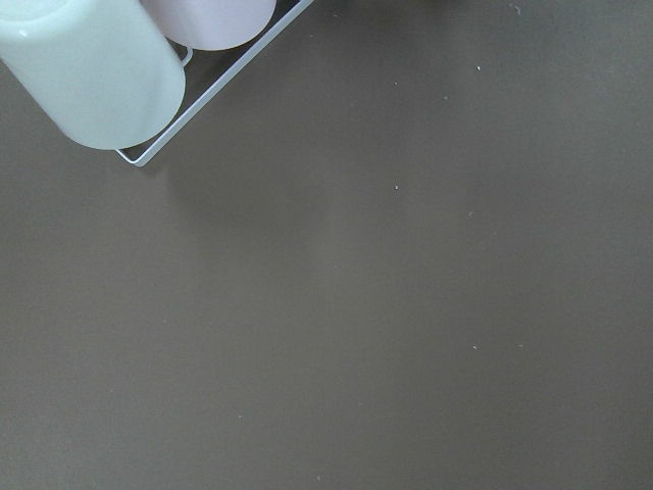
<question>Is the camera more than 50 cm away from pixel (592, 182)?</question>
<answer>Nope.</answer>
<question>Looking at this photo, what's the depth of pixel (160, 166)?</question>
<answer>34.4 cm.</answer>
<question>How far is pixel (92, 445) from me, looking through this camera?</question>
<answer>34.0 cm.</answer>
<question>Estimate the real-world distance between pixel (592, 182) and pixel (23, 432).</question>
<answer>46.0 cm.</answer>
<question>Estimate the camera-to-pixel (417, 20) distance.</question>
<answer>35.7 cm.</answer>
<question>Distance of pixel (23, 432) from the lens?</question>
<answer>33.7 cm.</answer>
